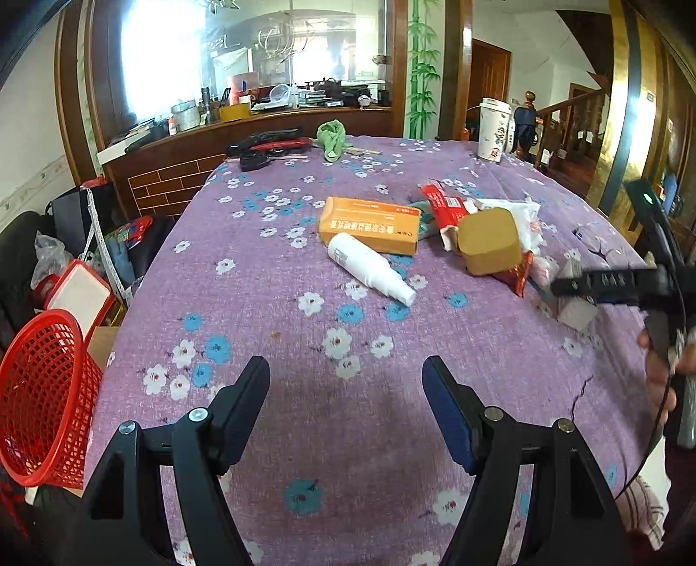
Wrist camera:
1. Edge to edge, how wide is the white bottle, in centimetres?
2.9cm
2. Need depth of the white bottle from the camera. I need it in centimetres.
24.3cm
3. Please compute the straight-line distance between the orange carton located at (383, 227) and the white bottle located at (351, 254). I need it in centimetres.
5.1cm
